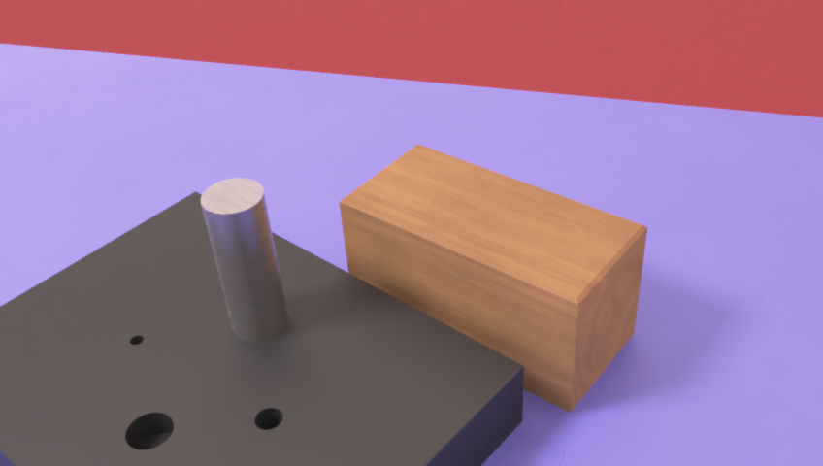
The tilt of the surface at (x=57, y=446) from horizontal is 0°.
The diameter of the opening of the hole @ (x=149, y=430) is 1.6 cm.
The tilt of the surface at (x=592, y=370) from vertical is 0°.
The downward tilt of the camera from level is 37°.
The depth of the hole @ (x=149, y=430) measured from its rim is 1.1 cm.
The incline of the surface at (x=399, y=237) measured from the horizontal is 90°.
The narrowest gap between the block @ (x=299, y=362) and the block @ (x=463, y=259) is 0.9 cm.
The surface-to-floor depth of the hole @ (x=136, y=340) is 0.4 cm.
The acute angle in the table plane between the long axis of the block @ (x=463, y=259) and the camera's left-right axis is 38°.
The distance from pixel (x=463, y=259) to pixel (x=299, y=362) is 7.0 cm.
